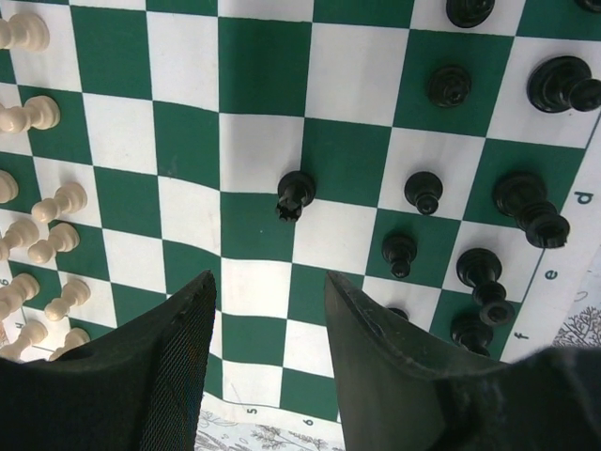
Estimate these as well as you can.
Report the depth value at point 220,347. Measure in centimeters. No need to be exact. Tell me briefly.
About 24 centimetres.
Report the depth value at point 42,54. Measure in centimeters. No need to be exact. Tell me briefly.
About 18 centimetres.
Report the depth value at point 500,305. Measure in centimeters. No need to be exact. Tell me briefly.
About 16 centimetres.
